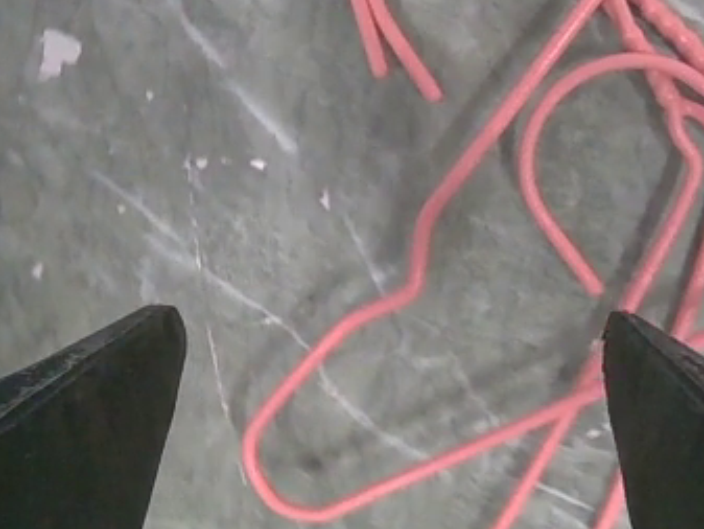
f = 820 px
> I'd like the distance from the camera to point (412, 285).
22.6 cm
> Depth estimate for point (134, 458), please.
14.3 cm
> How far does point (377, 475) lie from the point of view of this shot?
24.5 cm
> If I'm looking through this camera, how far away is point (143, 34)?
22.1 cm
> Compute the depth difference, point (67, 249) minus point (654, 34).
4.4 cm
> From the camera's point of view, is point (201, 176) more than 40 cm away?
no
